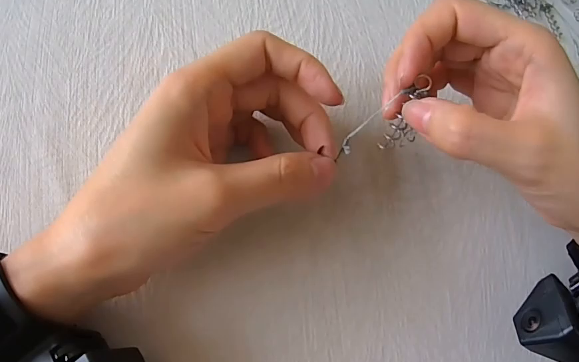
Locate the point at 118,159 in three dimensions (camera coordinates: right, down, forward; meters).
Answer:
(-0.057, -0.008, 0.129)

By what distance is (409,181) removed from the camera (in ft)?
0.664

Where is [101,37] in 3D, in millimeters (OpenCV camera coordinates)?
(-103, -85, 205)

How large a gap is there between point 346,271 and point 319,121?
7.1 centimetres

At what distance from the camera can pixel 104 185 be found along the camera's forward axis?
0.126 meters

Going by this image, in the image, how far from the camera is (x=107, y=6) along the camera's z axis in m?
0.211

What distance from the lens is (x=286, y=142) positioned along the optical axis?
0.622 feet

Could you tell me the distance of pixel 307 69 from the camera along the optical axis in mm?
156

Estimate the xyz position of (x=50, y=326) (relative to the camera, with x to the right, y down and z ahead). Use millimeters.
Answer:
(-93, 55, 132)

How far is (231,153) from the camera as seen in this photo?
7.48 inches

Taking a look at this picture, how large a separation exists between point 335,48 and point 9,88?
0.187 meters

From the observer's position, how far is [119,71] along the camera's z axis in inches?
7.91

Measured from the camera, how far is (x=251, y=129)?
0.187 metres

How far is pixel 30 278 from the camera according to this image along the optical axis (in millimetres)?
119
